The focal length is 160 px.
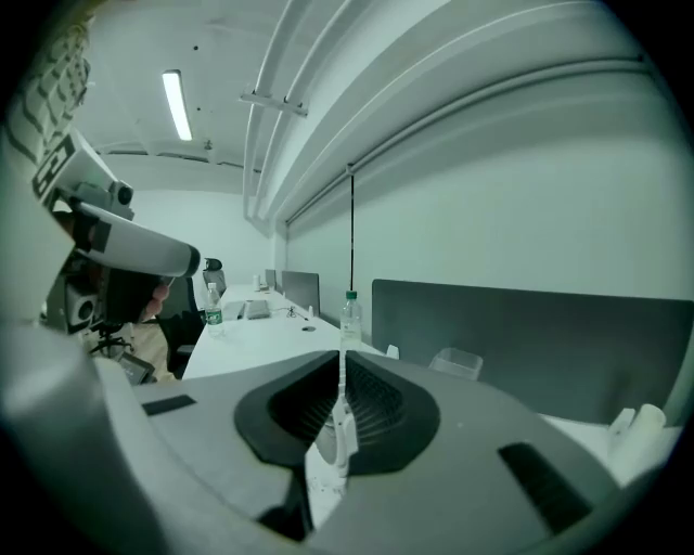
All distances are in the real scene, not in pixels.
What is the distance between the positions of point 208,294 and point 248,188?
5.834 ft

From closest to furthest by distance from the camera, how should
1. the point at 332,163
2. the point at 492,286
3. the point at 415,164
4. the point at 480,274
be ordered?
the point at 492,286 < the point at 480,274 < the point at 415,164 < the point at 332,163

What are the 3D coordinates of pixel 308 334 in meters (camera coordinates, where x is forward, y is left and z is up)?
(0.681, 0.162, -0.273)

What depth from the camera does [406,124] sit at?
0.653 m

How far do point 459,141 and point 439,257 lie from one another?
1.643ft

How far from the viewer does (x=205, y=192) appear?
2327 millimetres

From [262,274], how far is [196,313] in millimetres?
2013

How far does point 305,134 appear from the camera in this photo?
108.4cm

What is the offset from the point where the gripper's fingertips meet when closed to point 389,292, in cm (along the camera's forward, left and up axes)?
(36.2, -13.7, -0.6)

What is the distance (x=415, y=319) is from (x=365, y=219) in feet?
2.461

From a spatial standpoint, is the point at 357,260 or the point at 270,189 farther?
the point at 270,189

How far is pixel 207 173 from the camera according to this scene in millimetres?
2328

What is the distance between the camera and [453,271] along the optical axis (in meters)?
0.559

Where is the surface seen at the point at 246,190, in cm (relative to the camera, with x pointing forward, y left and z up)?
(180.1, 127.7, 106.1)

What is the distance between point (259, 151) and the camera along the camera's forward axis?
2250 millimetres

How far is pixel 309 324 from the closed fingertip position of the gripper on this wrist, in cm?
75.2

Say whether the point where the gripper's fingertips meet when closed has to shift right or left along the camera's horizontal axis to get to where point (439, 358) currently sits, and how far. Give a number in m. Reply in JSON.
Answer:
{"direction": "right", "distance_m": 0.208}

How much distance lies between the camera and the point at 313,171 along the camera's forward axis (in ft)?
3.860

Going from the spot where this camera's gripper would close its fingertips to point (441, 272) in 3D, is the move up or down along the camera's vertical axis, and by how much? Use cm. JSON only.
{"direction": "up", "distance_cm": 5.1}

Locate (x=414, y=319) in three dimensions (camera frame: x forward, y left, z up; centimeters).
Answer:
(40.0, -18.1, -12.3)

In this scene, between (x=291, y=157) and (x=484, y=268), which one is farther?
(x=291, y=157)

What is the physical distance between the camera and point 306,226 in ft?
6.156

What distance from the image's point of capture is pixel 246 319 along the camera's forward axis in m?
0.820

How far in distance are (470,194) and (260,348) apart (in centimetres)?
95.7

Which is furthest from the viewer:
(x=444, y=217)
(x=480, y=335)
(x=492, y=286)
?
(x=444, y=217)

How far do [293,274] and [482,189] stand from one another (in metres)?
1.219

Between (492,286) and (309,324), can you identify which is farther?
(309,324)
